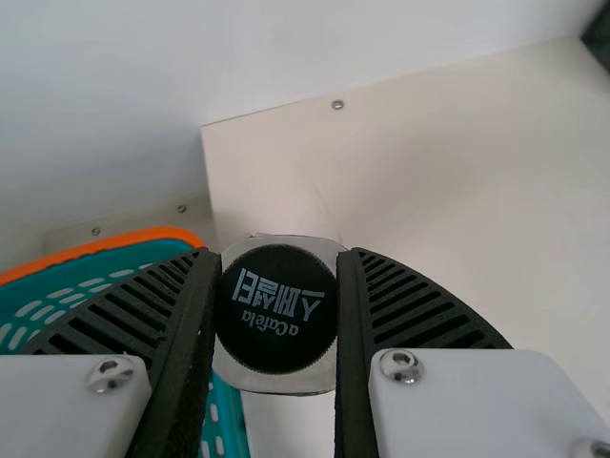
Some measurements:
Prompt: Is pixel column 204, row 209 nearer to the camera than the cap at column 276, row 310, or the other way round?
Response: The cap at column 276, row 310.

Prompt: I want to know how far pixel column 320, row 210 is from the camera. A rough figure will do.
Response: 0.40 m.

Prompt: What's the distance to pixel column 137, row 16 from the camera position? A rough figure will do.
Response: 0.33 m.

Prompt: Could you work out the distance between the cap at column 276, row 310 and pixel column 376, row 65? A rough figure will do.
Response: 0.40 m.

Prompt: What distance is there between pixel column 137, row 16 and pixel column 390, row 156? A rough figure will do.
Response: 0.28 m.

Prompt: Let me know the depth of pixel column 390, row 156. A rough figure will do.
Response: 0.42 m.

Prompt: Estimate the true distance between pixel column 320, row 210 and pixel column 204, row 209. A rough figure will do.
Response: 0.25 m.

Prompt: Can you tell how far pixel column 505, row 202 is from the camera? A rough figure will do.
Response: 0.39 m.

